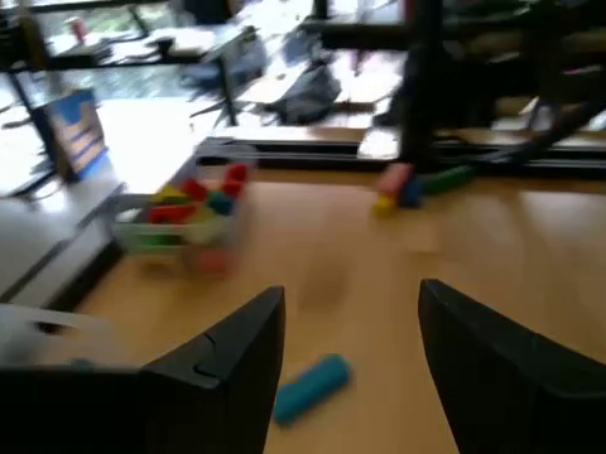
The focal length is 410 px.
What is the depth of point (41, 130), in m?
2.508
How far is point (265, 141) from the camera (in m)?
0.724
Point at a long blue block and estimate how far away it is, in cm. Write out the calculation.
Location: (326, 377)
Endpoints: (300, 376), (317, 401)
Apparent size = sqrt((317 - 300)^2 + (401 - 376)^2) = 30 px
Real size ≈ 2.4 cm
Distance from the camera = focal length * real size / apparent size = 410 * 2.4 / 30 = 32.8 cm
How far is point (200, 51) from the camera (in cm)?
184.0
